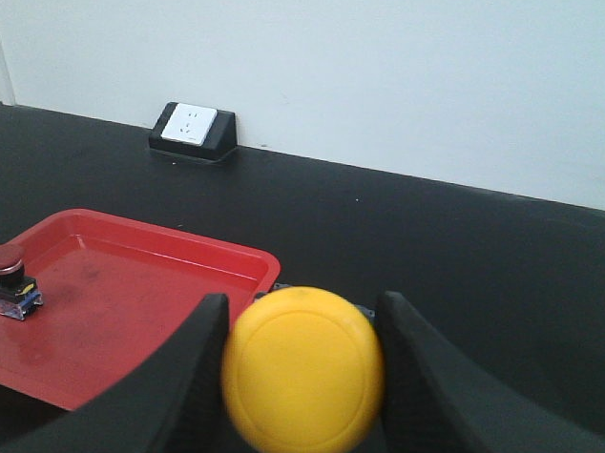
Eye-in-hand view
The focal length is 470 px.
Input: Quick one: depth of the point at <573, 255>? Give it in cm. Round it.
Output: Approximately 68 centimetres
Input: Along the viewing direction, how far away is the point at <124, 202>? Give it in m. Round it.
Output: Approximately 0.75 metres
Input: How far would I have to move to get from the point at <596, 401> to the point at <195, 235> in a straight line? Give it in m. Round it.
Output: Approximately 0.48 metres
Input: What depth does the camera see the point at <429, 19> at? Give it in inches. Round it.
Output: Approximately 29 inches
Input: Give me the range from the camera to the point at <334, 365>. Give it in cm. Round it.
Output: Approximately 8 centimetres
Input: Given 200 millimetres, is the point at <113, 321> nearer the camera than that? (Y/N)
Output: N
